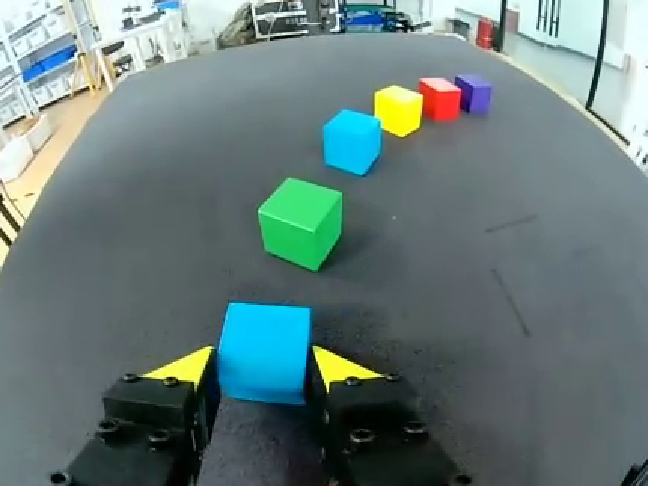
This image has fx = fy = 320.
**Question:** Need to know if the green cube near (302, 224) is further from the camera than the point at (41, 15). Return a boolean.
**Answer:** false

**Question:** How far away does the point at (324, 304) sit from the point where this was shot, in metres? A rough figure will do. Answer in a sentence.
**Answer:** The range from the camera to the point at (324, 304) is 0.15 metres.

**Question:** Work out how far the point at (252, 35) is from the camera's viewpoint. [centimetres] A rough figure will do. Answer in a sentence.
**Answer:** The camera sees the point at (252, 35) at a depth of 327 centimetres.

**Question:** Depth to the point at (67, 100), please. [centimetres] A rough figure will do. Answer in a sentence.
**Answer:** Seen from the camera, the point at (67, 100) lies at a depth of 286 centimetres.

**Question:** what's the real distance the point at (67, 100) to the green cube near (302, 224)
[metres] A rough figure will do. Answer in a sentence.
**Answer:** In the real scene, the point at (67, 100) and the green cube near (302, 224) are separated by 4.67 metres, point to point.

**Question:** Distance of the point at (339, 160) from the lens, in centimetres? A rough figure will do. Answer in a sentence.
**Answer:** In this image, the depth of the point at (339, 160) is roughly 21 centimetres.

